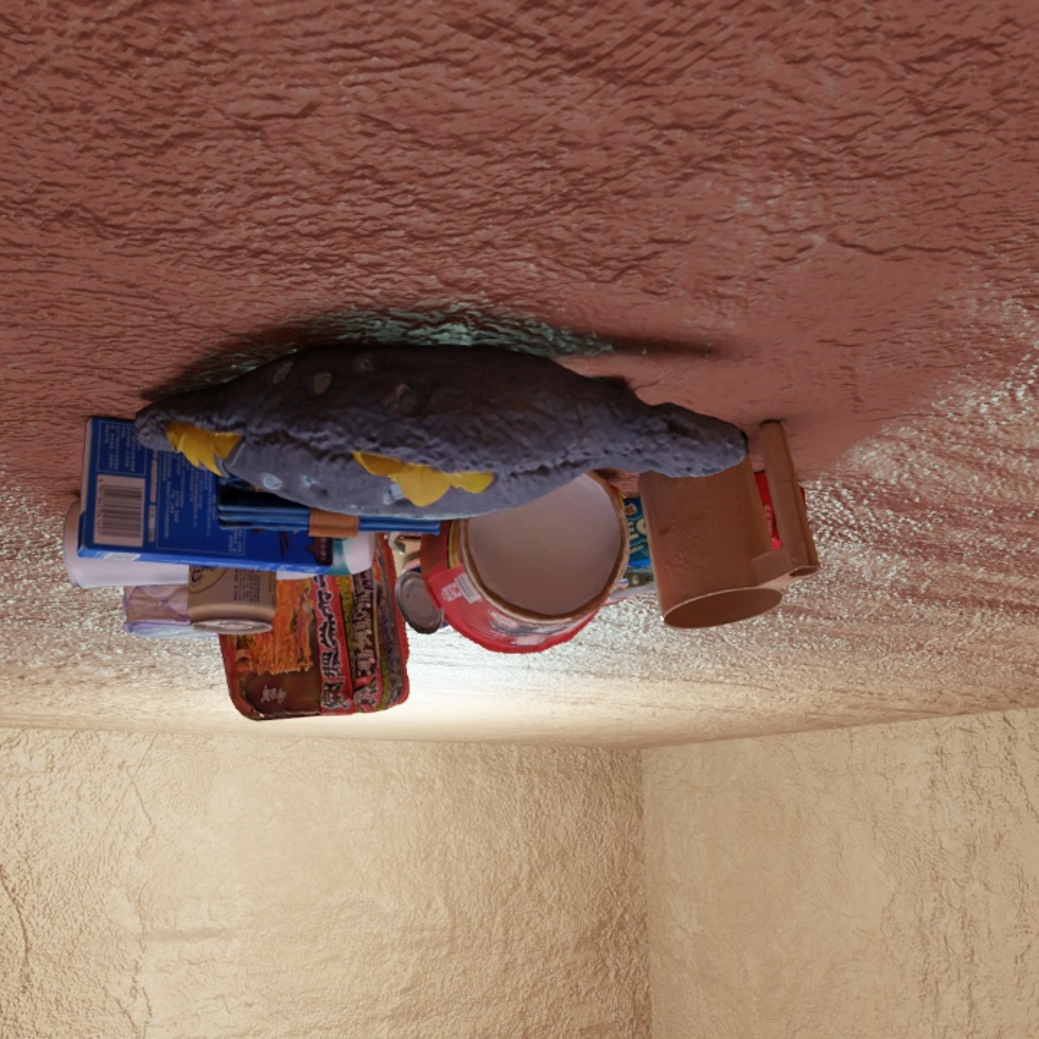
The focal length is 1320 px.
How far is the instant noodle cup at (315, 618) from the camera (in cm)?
109.1
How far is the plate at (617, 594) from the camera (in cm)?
122.8
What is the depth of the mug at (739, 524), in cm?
87.5
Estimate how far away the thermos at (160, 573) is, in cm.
98.8
